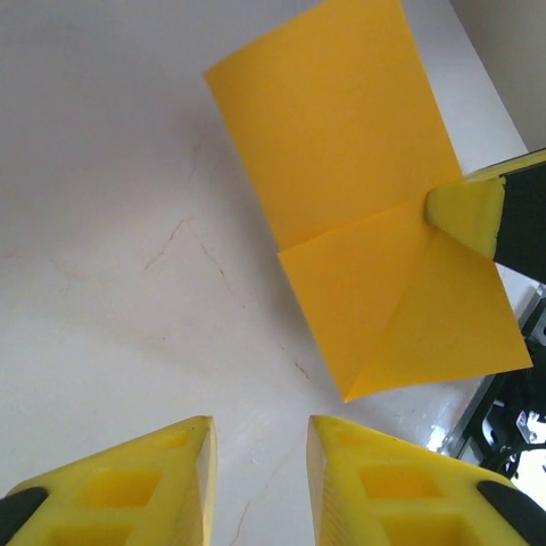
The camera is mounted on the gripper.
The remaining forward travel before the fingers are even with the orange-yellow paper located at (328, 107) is 6.1 inches.
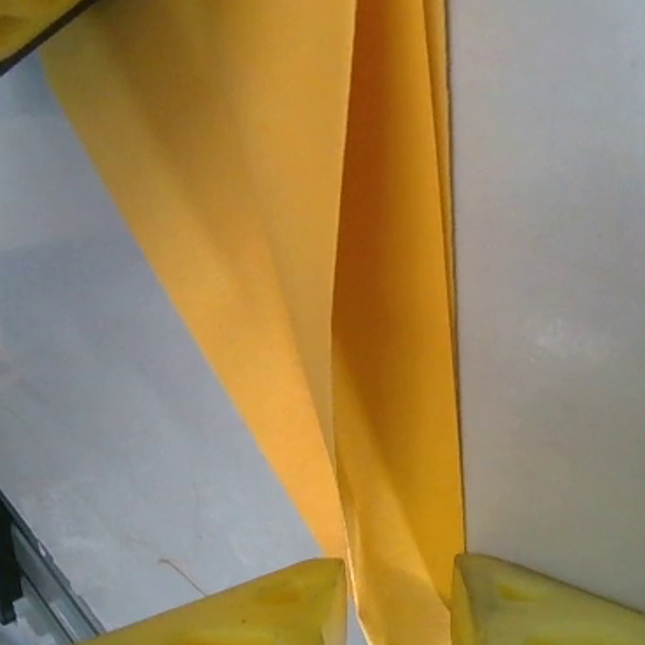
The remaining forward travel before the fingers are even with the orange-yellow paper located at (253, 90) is 1.2 inches.
